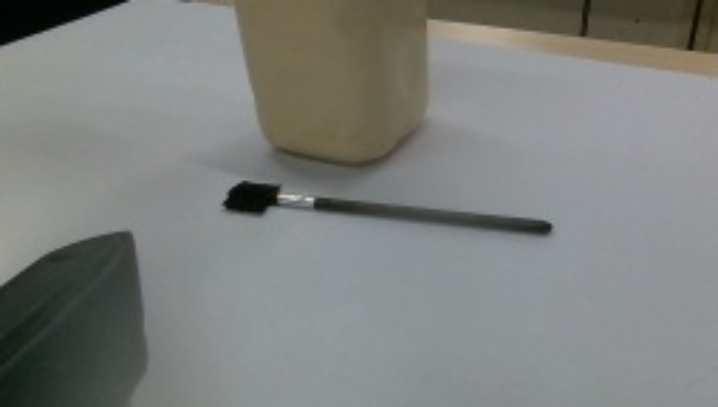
- Roughly how much farther back than pixel (399, 202) is pixel (708, 38)?
1: 56.8 centimetres
2: 201.1 centimetres
3: 106.9 centimetres
- 3
- Quick one: depth of pixel (15, 137)?
1: 73.4 centimetres
2: 41.5 centimetres
- 2
- So how far away from us is pixel (114, 100) in this picture?
1: 95.0 centimetres
2: 45.3 centimetres
- 2
- Could you check if pixel (674, 233) is closer to the camera than 40 centimetres?
1: Yes
2: No
- 1
- How far from pixel (708, 38) is pixel (399, 202)?
1: 254.8 centimetres
2: 137.8 centimetres
3: 74.5 centimetres
4: 471.2 centimetres
- 2
- ok so pixel (74, 343) and pixel (247, 145), which one is further away from the camera in this shot
1: pixel (74, 343)
2: pixel (247, 145)
- 2
